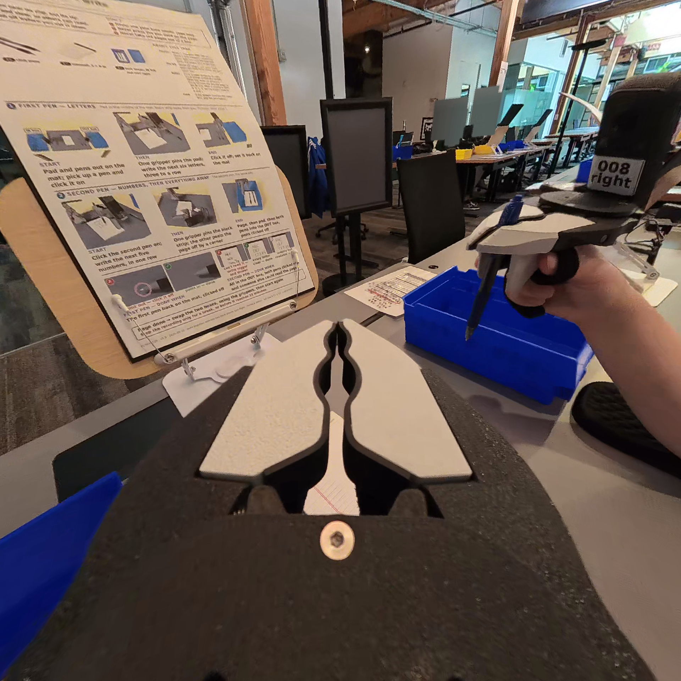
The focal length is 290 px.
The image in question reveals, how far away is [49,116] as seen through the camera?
303mm

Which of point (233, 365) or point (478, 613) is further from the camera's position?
point (233, 365)

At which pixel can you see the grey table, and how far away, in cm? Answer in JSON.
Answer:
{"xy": [589, 515], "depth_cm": 31.7}

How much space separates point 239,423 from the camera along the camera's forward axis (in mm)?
75

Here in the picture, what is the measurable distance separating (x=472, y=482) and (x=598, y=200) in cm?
31.3

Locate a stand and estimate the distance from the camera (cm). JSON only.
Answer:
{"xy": [147, 191], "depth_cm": 35.0}

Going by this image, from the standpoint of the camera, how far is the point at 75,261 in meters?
0.318

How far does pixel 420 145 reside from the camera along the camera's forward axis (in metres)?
3.598

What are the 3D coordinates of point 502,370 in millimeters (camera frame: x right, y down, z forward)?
(263, 48, 464)

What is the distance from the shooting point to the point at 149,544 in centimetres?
5.2

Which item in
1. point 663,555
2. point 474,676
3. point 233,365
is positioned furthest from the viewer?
point 233,365

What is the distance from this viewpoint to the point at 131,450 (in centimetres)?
41.8

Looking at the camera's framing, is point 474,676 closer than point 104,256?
Yes

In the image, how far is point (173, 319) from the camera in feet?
1.232

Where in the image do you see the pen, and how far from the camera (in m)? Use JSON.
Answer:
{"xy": [484, 291], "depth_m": 0.260}

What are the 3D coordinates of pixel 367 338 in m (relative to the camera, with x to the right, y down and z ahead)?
(0.011, -0.001, 0.112)

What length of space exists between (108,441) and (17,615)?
210 millimetres

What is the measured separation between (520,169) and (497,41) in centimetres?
207.1

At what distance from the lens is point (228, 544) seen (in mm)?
49

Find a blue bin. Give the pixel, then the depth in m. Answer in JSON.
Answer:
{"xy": [497, 345], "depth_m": 0.447}

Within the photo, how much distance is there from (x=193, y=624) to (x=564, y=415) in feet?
1.740
